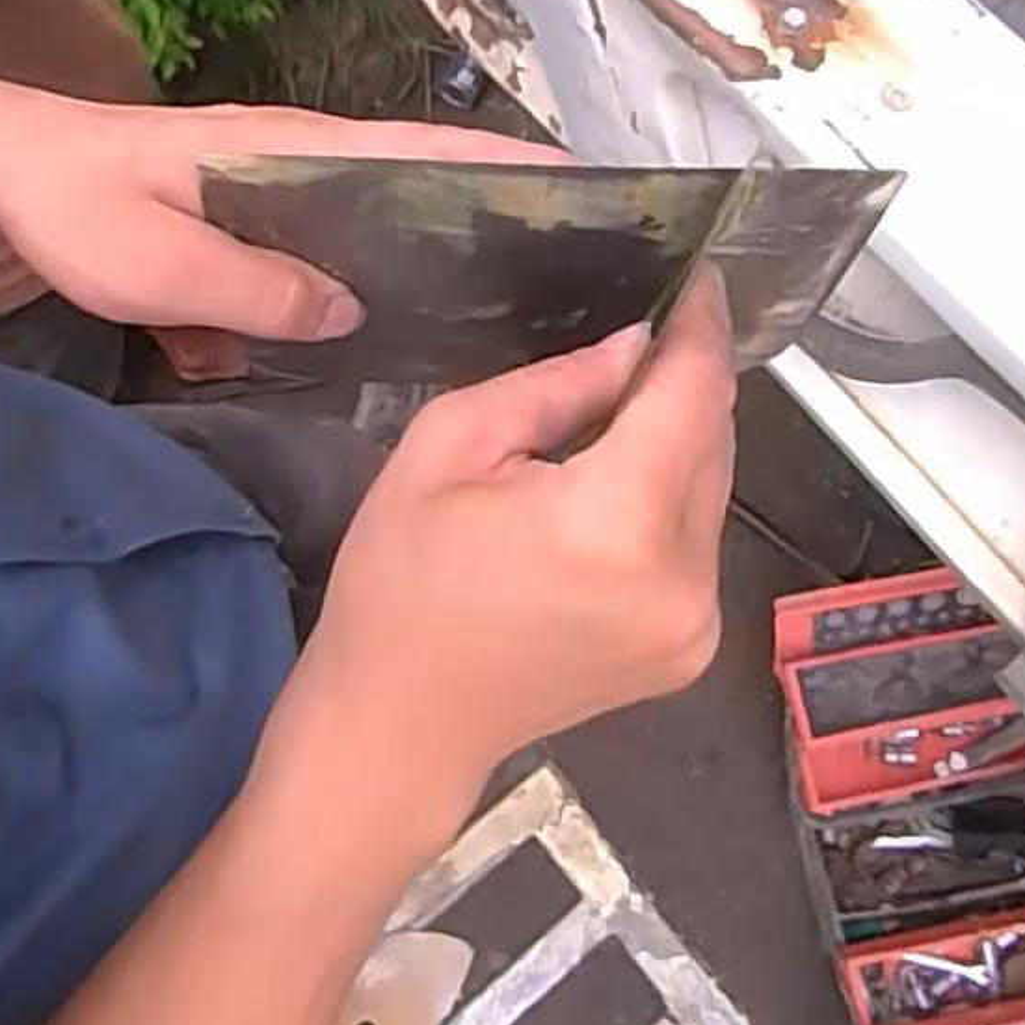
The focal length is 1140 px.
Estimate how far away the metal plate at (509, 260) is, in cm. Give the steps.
Edge pixels: (201, 210), (876, 223)
Real span ~ 20.4 cm
Span in the image = sqrt((876 - 201)**2 + (223 - 210)**2) = 675 px
Distance from the camera = focal length * real span / span in the image = 1140 * 20.4 / 675 = 34.5 cm
